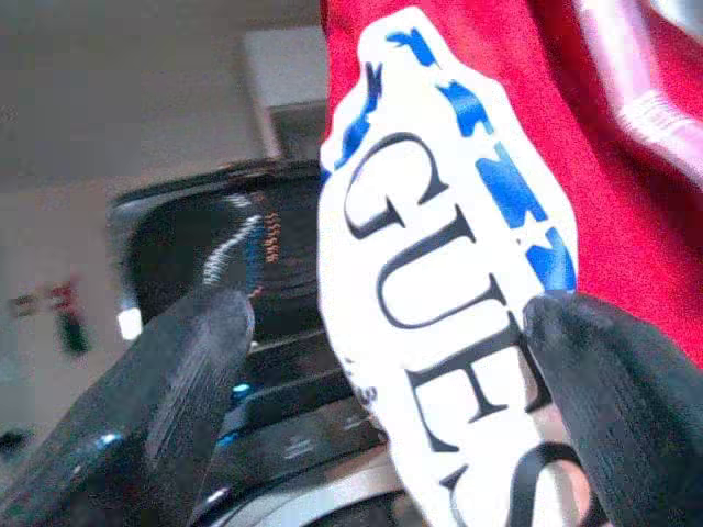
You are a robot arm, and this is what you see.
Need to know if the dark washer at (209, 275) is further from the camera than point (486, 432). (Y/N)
Y
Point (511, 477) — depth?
~4.3 inches
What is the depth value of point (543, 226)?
~4.7 inches
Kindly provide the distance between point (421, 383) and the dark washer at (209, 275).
~24.0 inches
